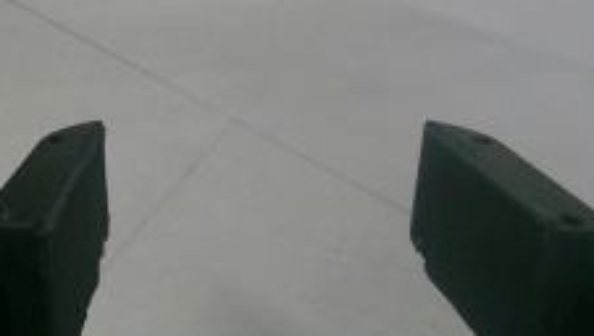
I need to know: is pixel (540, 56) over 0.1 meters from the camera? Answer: yes
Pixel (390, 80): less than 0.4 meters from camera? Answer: yes
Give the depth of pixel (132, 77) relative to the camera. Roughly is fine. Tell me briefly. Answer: Somewhere near 0.20 meters.
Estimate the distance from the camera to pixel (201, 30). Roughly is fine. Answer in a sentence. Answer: I'd estimate 0.21 meters.
